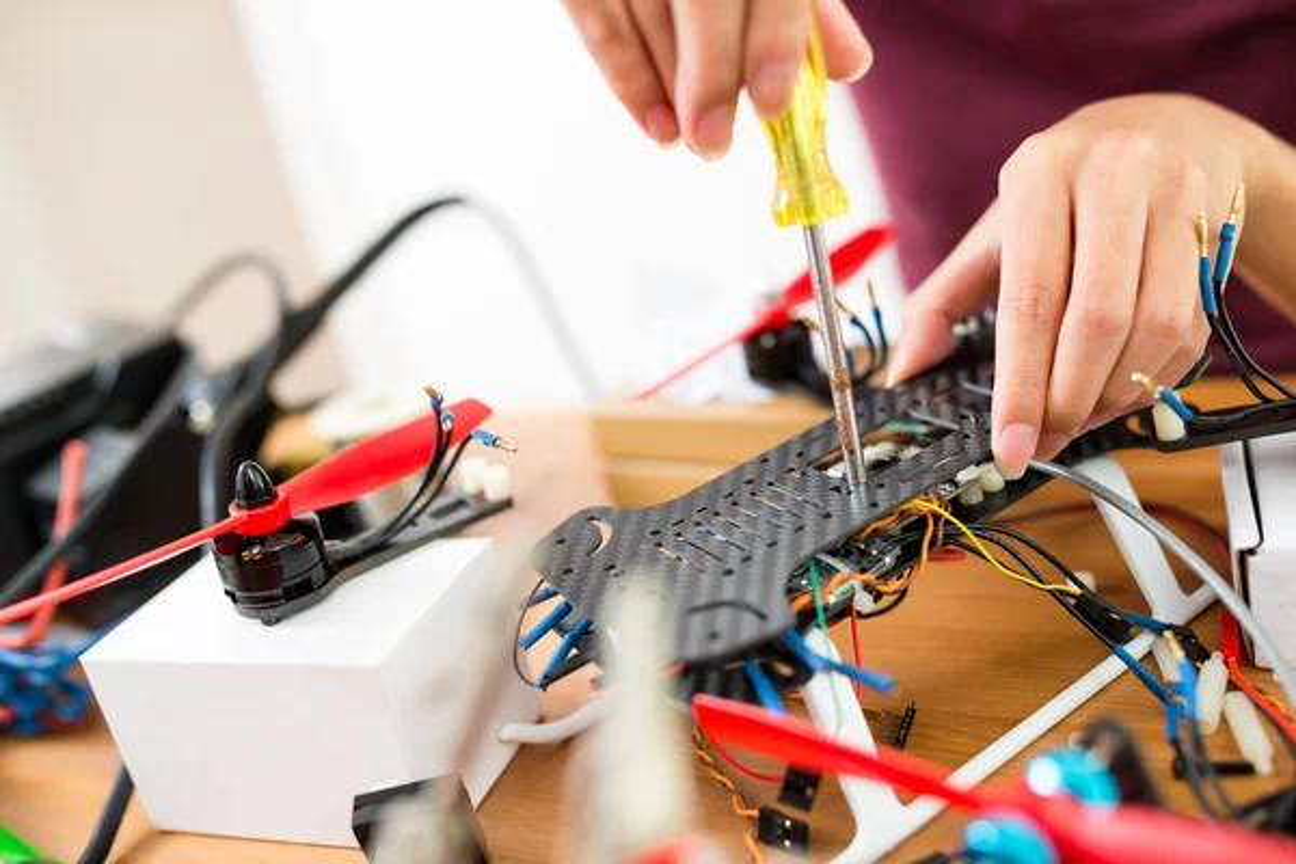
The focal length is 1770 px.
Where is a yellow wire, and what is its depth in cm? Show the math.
Location: (990, 556)
Endpoints: (914, 500), (1078, 595)
Apparent size = sqrt((1078 - 914)**2 + (595 - 500)**2) = 190 px
True size ~ 6.0 cm
Distance from the camera = focal length * true size / apparent size = 1770 * 6.0 / 190 = 55.9 cm
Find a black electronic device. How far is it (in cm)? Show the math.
Location: (793, 523)
Endpoints: (573, 618), (1126, 424)
Apparent size = sqrt((1126 - 573)**2 + (618 - 424)**2) = 586 px
True size ~ 17.8 cm
Distance from the camera = focal length * true size / apparent size = 1770 * 17.8 / 586 = 53.8 cm
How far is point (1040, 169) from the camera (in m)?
0.59
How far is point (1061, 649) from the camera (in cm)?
56.6
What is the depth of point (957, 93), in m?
0.83
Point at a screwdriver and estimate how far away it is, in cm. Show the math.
Location: (808, 212)
Endpoints: (813, 27), (852, 489)
Apparent size = sqrt((852 - 813)**2 + (489 - 27)**2) = 464 px
True size ~ 13.5 cm
Distance from the camera = focal length * true size / apparent size = 1770 * 13.5 / 464 = 51.5 cm
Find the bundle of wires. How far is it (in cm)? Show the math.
Location: (1223, 327)
Endpoints: (1227, 422), (1238, 184)
Apparent size = sqrt((1238 - 1227)**2 + (422 - 184)**2) = 238 px
True size ~ 7.6 cm
Distance from the camera = focal length * true size / apparent size = 1770 * 7.6 / 238 = 56.5 cm
